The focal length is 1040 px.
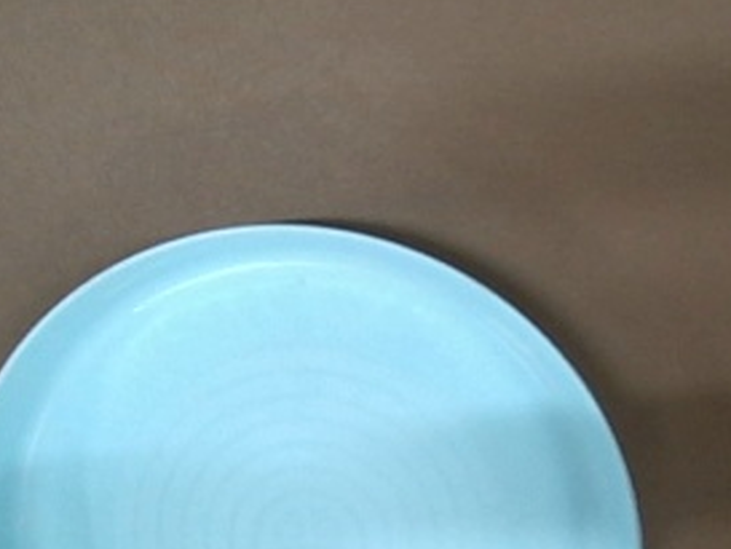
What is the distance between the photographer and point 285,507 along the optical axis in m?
0.281

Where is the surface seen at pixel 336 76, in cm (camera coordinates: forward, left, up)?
(26.9, 0.7, 4.9)

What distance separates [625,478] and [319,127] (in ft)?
0.390

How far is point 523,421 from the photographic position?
0.267 metres

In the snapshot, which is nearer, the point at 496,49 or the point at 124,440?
the point at 496,49

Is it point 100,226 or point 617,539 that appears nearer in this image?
point 617,539

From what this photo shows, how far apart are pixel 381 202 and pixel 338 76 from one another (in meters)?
0.033

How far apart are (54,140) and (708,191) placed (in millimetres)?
168

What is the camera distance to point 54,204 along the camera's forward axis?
28.5 cm

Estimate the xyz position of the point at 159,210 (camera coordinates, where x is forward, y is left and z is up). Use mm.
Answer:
(281, 52, 16)

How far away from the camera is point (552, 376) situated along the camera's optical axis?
10.20 inches

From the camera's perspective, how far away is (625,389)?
0.269m

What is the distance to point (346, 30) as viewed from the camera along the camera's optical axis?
0.267 metres

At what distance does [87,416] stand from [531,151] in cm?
13.6

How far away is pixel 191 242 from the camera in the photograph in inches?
10.34

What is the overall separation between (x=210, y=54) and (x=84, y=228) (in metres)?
0.057

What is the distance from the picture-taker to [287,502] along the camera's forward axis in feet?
0.919

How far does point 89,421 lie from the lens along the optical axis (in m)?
0.284

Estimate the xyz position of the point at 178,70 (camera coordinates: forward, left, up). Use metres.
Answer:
(0.275, 0.046, 0.050)

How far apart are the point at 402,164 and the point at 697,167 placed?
0.246 ft
